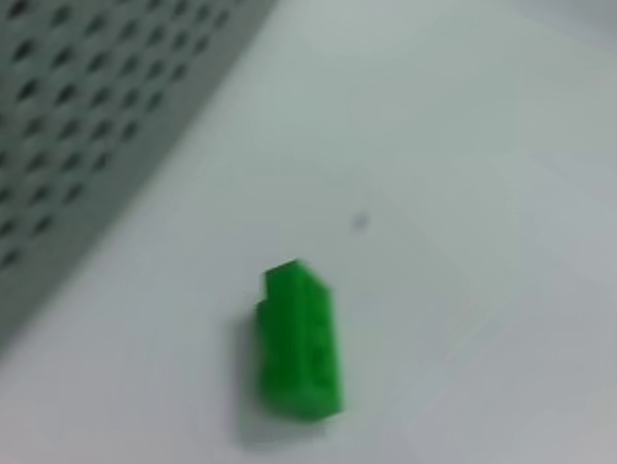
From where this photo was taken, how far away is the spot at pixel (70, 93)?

The camera is 9.7 in from the spot at pixel (70, 93).

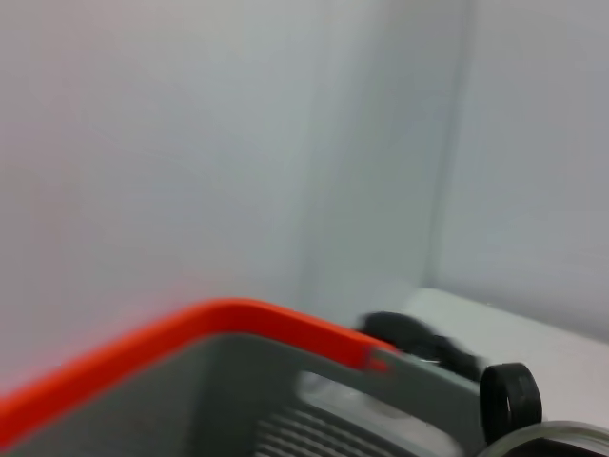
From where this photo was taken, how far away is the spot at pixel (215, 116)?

The camera is 15.6 in from the spot at pixel (215, 116).

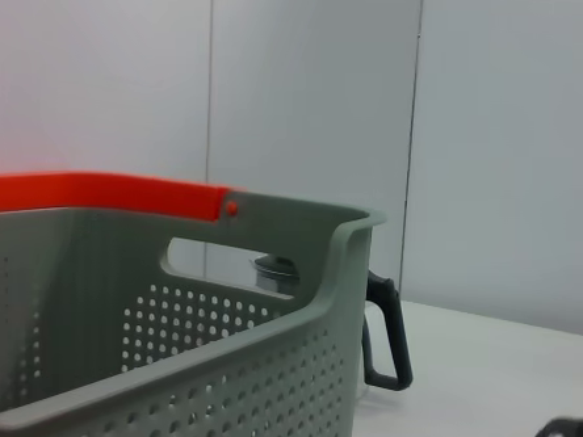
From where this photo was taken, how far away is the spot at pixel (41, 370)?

The camera is 21.7 in from the spot at pixel (41, 370).

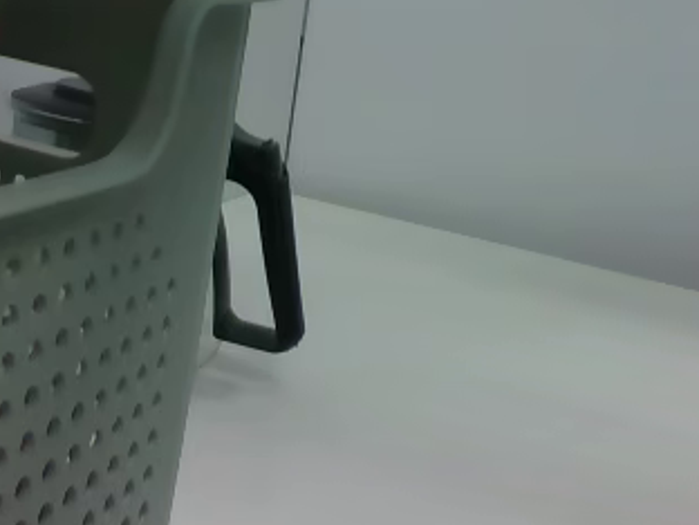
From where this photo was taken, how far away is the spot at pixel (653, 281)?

The camera is 36.4 in from the spot at pixel (653, 281).

